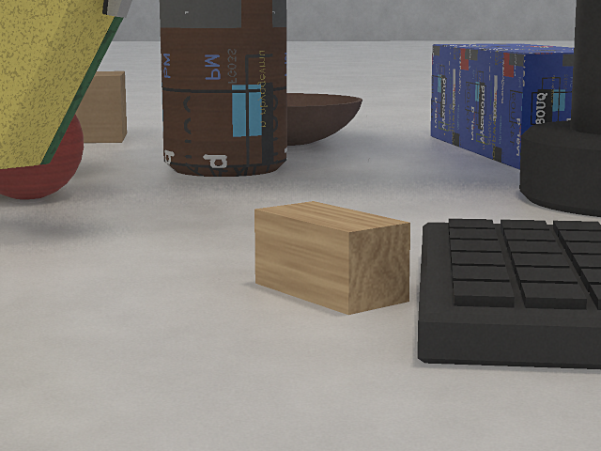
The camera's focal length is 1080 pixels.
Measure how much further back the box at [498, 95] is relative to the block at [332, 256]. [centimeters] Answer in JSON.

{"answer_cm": 33.0}

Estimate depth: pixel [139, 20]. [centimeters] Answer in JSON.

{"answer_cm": 344.7}

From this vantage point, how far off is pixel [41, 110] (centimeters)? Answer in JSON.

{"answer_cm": 43.4}

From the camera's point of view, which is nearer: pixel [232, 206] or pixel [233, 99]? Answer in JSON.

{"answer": "pixel [232, 206]"}

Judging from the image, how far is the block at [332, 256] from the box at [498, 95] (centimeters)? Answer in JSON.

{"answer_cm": 36.0}

